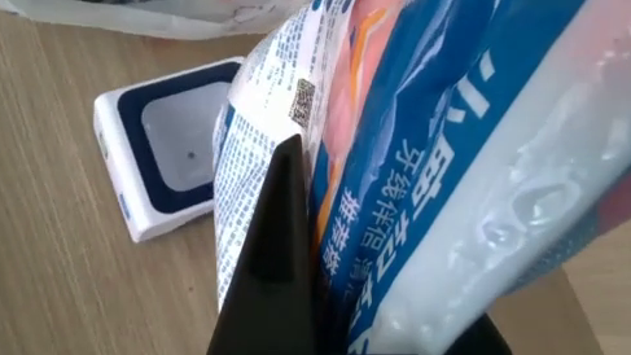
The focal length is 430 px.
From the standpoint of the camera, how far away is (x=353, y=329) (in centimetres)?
7.4

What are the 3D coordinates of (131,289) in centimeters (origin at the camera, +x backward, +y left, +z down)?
(-28.9, 13.0, 7.9)

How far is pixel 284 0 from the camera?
14.89 inches

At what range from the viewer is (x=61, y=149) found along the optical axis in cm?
29.3

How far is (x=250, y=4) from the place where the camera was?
1.255 ft

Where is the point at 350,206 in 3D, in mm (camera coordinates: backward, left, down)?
(-71, -6, 5)

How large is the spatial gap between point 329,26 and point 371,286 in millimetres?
60

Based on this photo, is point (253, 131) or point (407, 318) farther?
point (253, 131)

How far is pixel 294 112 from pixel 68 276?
0.246m

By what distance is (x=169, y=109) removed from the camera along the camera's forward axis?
270 mm

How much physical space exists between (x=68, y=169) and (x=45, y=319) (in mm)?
103

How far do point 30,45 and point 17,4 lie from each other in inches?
2.46

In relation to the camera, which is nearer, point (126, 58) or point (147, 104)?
point (147, 104)

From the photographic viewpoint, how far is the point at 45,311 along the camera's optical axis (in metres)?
0.265

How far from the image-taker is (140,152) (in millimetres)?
258

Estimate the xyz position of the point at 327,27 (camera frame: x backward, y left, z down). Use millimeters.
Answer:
(-99, -3, -35)

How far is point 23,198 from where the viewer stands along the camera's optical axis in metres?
0.276

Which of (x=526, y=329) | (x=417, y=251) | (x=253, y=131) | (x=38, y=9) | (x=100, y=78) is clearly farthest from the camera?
(x=526, y=329)

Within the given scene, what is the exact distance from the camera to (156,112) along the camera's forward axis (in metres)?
0.267

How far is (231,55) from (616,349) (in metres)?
0.475

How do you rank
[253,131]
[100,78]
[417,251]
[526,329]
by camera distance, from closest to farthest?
[417,251], [253,131], [100,78], [526,329]

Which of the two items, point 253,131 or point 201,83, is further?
point 201,83
